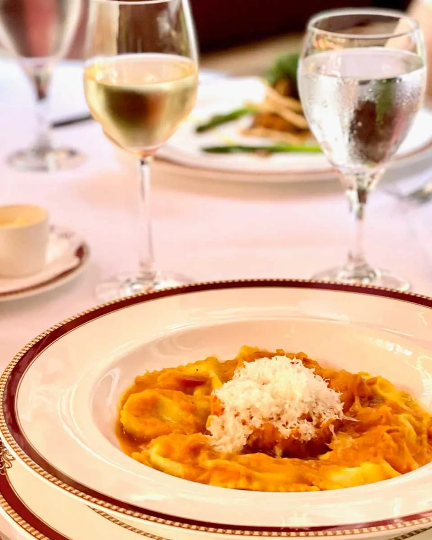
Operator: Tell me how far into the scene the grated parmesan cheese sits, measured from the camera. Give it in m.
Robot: 0.665 m.
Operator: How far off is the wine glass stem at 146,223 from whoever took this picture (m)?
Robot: 0.870 m.
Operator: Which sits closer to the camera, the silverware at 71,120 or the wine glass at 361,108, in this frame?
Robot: The wine glass.
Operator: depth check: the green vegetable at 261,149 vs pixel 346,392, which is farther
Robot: The green vegetable at 261,149.
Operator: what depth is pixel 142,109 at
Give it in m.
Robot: 0.836 m.
